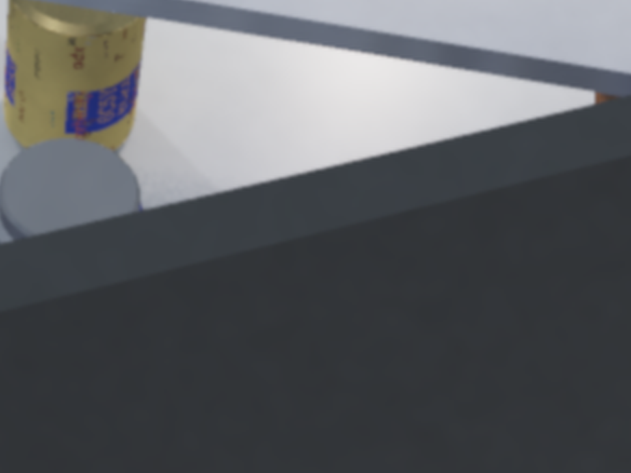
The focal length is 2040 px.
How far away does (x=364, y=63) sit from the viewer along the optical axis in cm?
121.8

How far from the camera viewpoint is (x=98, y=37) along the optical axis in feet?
3.470

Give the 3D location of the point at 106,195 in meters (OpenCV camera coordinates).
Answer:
(-0.101, -0.020, 0.993)

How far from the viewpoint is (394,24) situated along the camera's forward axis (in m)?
1.007

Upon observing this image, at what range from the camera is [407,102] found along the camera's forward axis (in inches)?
47.38

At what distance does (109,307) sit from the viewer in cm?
51.5

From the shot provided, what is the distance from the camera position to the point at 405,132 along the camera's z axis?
3.899 feet

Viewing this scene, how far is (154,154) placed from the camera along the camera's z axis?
1.151m

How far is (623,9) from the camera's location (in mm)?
1037

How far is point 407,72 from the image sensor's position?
1.219 m
